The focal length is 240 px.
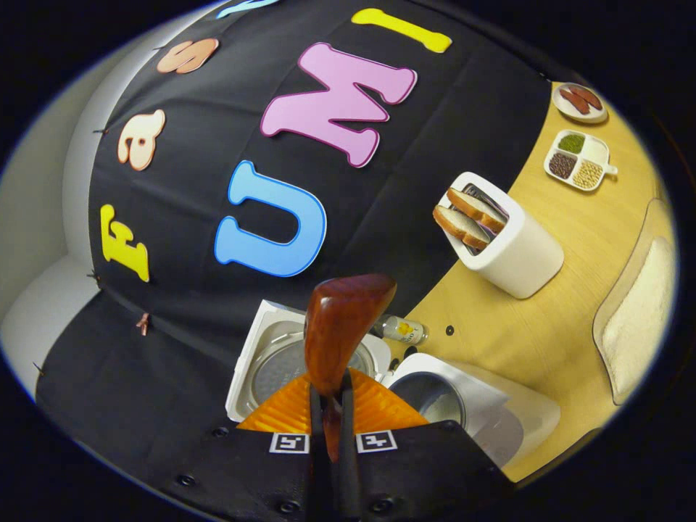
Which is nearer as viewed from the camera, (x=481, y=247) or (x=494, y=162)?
(x=481, y=247)

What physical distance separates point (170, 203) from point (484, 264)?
815mm

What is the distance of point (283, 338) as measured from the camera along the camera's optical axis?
0.292 metres

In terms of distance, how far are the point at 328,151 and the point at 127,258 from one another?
0.825m

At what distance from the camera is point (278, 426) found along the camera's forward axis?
0.068 m

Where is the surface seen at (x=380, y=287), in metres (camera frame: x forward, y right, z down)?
(0.091, 0.013, 0.012)

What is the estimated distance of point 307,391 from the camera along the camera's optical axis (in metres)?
0.101

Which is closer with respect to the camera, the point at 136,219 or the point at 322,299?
the point at 322,299

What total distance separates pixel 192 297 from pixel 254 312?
227 millimetres

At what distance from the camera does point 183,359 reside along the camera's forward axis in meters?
0.671

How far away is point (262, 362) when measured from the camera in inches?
11.32

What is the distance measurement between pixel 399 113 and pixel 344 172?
23.1 centimetres

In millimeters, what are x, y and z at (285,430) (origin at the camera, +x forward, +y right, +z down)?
(66, -23, 76)

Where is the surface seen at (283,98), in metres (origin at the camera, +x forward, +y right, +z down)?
(0.429, -0.148, -0.465)

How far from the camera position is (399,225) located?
60.2 cm

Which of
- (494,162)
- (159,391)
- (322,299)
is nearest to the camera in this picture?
(322,299)

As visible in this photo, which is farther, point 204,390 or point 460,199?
point 204,390

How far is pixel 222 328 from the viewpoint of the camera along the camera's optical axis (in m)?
0.678

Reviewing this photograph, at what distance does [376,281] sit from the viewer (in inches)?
3.76

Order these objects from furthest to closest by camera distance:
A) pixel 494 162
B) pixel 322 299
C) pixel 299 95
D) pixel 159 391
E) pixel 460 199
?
1. pixel 159 391
2. pixel 494 162
3. pixel 299 95
4. pixel 460 199
5. pixel 322 299

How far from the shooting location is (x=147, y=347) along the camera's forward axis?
2.093 feet

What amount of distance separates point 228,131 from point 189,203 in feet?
0.887
